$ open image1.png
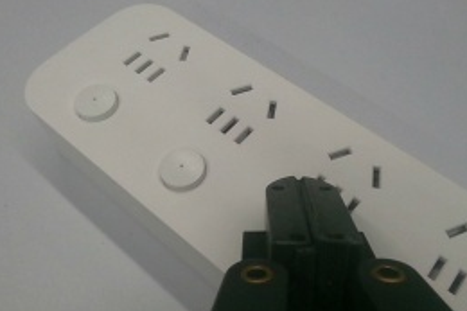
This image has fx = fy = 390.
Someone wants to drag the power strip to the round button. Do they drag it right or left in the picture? Left.
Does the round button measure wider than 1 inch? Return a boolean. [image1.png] False
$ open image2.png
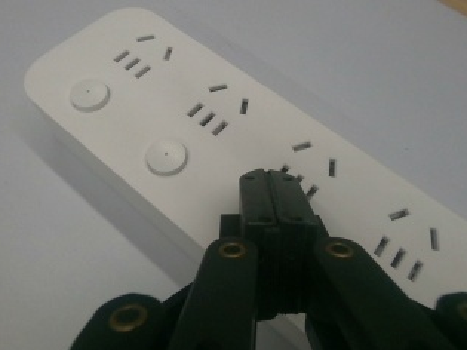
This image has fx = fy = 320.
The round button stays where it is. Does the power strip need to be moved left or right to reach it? Left.
